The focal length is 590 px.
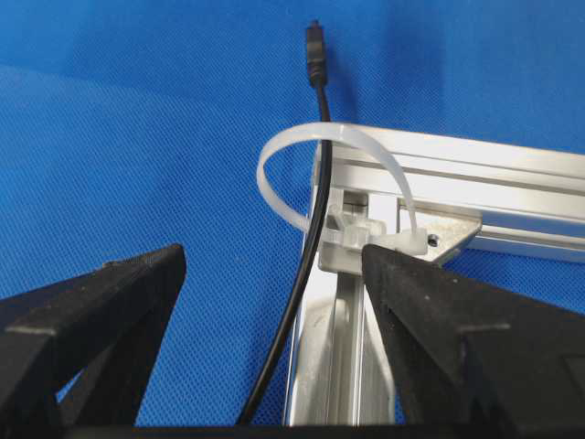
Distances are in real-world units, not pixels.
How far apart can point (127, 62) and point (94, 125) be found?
0.03m

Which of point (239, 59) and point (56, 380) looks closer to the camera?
point (56, 380)

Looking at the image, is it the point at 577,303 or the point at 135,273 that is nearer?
the point at 135,273

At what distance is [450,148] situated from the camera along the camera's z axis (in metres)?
0.20

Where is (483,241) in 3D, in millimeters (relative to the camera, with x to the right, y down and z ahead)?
(66, 5, 201)

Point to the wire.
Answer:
(302, 274)

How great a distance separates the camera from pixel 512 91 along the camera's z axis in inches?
9.74

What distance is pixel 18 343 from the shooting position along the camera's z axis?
8.1 cm

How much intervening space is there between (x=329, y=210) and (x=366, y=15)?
0.13 metres

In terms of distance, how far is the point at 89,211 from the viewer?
8.35 inches

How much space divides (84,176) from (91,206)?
0.01m

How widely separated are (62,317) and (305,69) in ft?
0.60

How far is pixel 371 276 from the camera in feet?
0.50

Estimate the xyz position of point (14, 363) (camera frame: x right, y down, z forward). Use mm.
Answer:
(-35, 17, 76)

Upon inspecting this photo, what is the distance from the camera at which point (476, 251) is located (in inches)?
8.28

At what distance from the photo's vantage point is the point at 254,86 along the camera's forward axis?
243 mm

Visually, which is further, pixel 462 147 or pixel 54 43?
pixel 54 43

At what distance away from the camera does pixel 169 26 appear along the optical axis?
258 mm
